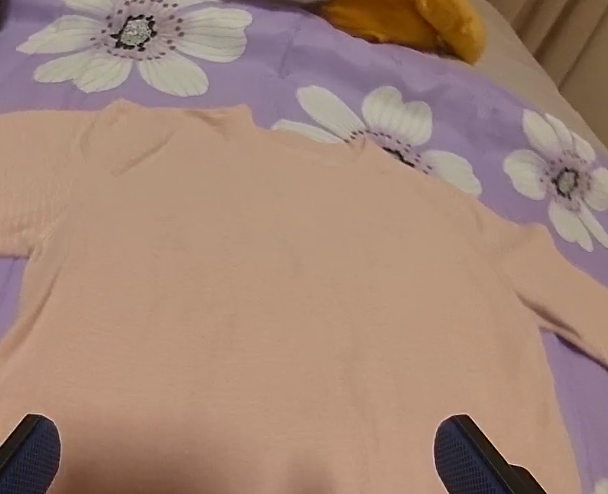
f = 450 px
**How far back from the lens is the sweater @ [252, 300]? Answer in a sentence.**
The sweater @ [252, 300] sits about 24.3 cm away.

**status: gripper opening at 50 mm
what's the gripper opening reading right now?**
50 mm

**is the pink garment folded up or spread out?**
spread out

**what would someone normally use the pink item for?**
it's worn on the upper body as clothing.

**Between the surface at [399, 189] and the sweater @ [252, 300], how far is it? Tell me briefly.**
Around 18.8 cm.

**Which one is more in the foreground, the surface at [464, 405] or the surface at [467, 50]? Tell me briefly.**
The surface at [464, 405], it seems.

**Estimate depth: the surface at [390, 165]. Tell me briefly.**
39.1 cm.

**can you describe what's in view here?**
a pale pink long-sleeved top is laid out on purple fabric with big white flowers. there's a mustard-yellow soft-looking thing at the top edge, and two dark gripper tips poke in at the bottom.

